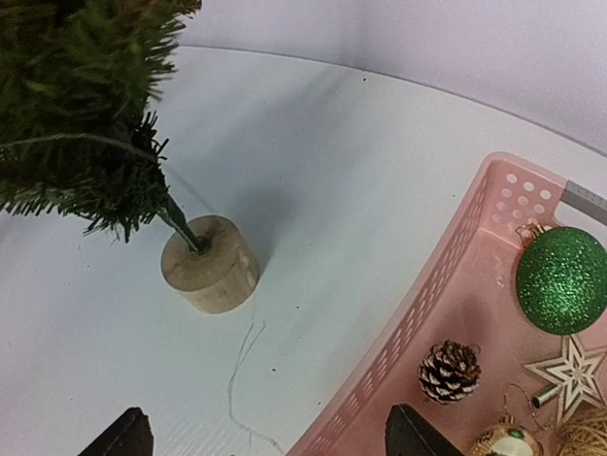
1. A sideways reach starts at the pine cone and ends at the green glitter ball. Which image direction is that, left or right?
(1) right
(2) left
(1)
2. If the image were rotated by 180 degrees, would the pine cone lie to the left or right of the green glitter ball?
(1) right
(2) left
(1)
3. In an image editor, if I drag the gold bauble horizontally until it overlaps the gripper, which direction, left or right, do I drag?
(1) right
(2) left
(2)
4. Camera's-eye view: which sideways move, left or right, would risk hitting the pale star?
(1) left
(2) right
(2)
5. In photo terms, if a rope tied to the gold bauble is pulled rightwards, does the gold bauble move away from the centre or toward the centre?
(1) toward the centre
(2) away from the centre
(2)
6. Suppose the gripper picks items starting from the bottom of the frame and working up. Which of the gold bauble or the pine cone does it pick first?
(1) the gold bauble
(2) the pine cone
(1)
